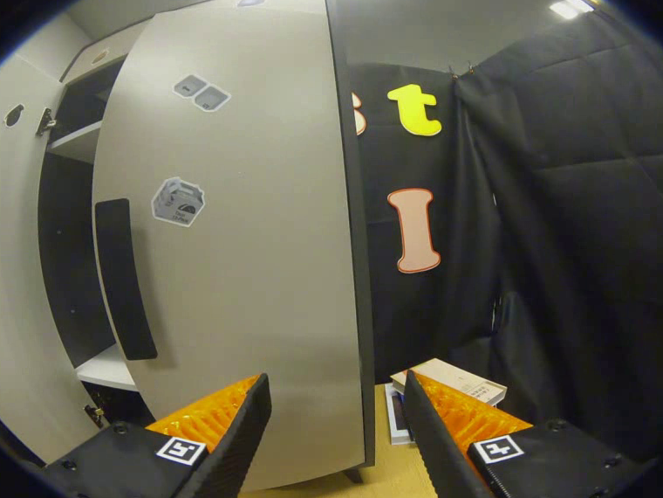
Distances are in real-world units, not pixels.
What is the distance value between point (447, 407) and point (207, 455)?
0.095 meters

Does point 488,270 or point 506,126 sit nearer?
point 506,126

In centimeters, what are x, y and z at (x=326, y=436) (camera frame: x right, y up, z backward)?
(-0.8, -27.3, -28.3)

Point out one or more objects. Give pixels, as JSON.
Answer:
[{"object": "grey shoe cabinet", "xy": [65, 230]}]

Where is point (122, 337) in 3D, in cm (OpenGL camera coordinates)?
(-19.2, -8.8, -18.9)

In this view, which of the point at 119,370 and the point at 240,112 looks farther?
the point at 119,370

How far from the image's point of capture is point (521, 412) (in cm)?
62.9

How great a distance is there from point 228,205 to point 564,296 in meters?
0.829

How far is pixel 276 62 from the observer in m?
0.234

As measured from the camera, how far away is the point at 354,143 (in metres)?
0.270

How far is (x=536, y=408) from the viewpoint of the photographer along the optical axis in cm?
57.8

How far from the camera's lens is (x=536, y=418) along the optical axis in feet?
1.833

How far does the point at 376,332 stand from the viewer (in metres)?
0.806

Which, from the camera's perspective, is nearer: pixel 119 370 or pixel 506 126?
pixel 119 370

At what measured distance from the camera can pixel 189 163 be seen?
0.221 m

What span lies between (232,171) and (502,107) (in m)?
0.891

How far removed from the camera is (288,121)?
9.70 inches

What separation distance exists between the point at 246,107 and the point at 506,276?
3.053 feet
